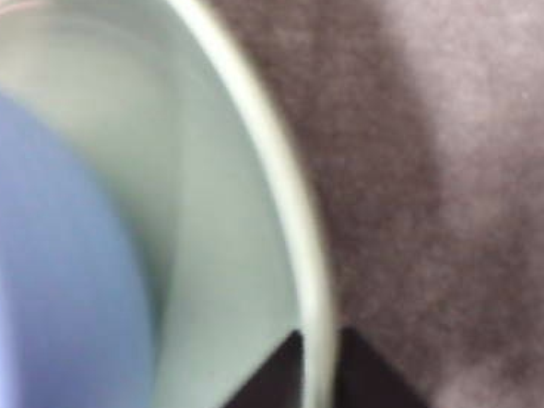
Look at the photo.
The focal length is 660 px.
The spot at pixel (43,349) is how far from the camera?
~10.2 cm

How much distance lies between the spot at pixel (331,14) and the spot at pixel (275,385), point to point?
~7.9 cm

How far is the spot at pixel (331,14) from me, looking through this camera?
~13.9 cm

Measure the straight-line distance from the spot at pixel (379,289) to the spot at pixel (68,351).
~5.9 cm

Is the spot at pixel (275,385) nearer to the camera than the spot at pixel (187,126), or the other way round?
the spot at pixel (275,385)

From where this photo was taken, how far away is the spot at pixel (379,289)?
~13.3 cm

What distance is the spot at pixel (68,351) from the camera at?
~10.8 cm

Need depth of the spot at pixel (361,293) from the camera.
~13.5 cm

